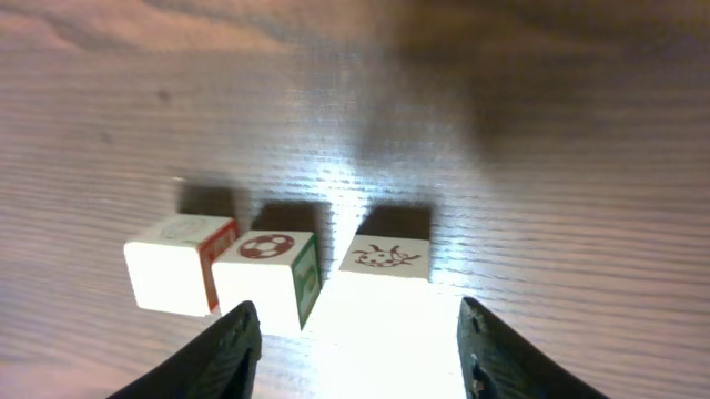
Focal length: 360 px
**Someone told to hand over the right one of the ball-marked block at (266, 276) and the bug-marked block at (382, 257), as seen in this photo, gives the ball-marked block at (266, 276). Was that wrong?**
Yes

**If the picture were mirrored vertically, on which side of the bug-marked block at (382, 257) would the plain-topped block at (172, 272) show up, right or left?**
Left

